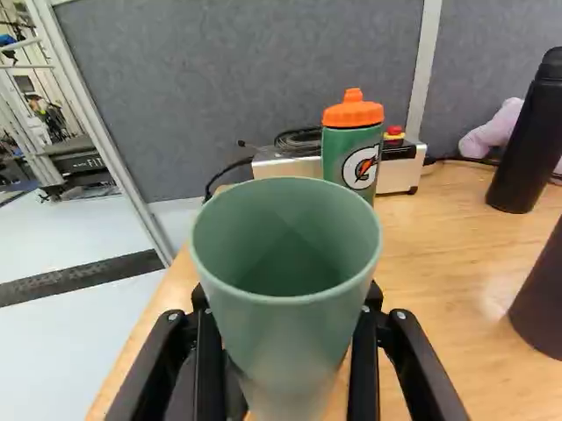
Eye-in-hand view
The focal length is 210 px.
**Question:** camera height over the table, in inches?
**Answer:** 9.1 inches

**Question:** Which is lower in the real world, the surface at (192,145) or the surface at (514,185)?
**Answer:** the surface at (514,185)

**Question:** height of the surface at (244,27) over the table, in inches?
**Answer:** 13.3 inches

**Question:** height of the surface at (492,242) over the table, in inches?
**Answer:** 0.0 inches

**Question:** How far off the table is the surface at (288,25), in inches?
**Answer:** 13.1 inches

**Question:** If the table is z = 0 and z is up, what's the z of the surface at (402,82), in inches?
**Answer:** 7.8 inches

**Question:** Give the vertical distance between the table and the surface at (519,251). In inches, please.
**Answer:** 0.0 inches

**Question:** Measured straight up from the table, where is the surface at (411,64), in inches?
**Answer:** 9.2 inches

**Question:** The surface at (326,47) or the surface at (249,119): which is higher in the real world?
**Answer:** the surface at (326,47)

